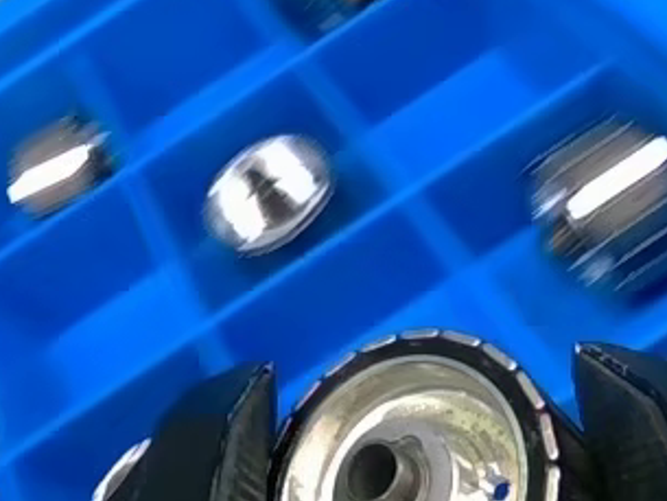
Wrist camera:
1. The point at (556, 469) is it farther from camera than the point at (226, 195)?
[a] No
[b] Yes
a
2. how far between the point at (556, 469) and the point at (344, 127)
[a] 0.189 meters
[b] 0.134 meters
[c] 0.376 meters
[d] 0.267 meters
b
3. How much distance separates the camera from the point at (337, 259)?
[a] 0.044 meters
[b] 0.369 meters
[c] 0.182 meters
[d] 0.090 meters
c
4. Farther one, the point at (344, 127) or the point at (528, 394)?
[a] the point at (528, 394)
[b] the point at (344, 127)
b
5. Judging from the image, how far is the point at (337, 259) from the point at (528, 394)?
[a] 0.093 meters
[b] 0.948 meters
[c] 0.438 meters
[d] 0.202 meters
a
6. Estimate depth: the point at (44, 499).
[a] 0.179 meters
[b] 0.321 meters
a
